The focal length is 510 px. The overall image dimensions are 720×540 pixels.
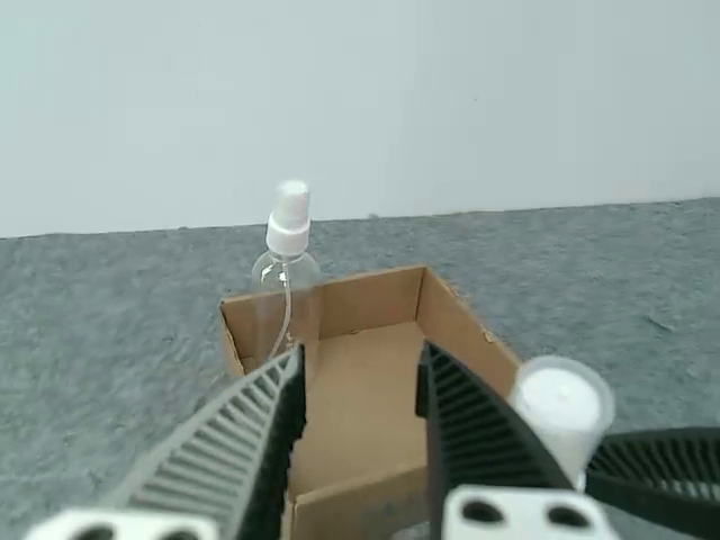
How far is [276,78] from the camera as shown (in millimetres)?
446

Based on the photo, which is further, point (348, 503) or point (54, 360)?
point (54, 360)

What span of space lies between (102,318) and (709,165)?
29.00 inches

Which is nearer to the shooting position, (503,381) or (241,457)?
(241,457)

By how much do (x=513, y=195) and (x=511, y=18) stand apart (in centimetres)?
19.6

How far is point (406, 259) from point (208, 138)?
215mm

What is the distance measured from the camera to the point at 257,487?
82 mm

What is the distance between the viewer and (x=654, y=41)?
0.533 meters

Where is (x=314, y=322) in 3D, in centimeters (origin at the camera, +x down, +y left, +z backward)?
(3.1, 2.7, -31.7)

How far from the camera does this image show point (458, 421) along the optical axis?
99mm

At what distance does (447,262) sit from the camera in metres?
0.497

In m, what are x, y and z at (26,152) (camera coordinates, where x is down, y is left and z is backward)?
(-0.100, 0.274, -0.420)

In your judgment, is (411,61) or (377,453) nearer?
(377,453)

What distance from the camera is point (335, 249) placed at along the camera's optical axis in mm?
497

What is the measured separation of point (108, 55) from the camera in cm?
40.0

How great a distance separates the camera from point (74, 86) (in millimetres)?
404

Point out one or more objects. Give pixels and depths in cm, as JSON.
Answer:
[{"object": "box", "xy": [372, 295], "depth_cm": 37.8}]

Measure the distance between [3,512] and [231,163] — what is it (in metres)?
0.322
